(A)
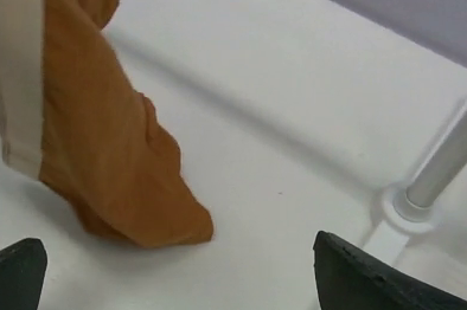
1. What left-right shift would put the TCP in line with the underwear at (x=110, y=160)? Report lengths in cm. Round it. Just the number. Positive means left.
5
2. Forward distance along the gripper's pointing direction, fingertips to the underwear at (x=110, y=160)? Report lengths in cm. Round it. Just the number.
13
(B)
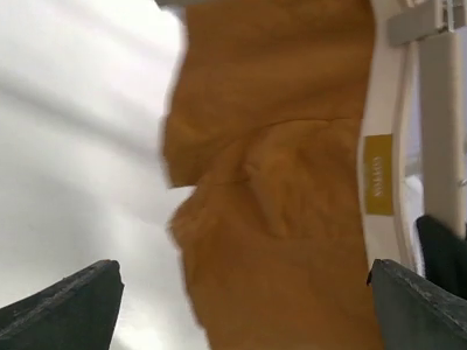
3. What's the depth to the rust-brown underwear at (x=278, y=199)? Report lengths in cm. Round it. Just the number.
35
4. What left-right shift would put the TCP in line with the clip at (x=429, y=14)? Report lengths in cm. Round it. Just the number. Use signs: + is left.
-11
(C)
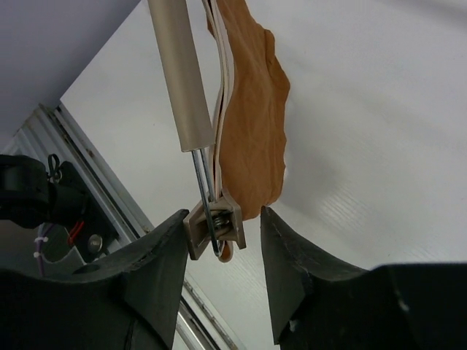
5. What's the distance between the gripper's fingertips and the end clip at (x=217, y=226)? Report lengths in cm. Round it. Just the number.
1
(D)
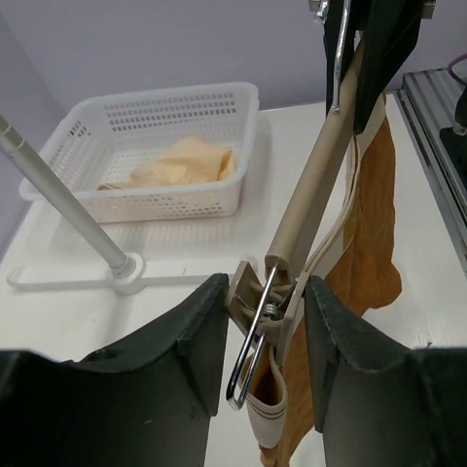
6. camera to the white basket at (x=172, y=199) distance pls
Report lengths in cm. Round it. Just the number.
55
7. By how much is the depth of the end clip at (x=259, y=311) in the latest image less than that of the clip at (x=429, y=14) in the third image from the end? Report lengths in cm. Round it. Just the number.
14
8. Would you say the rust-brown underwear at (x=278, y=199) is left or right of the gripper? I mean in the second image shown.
right
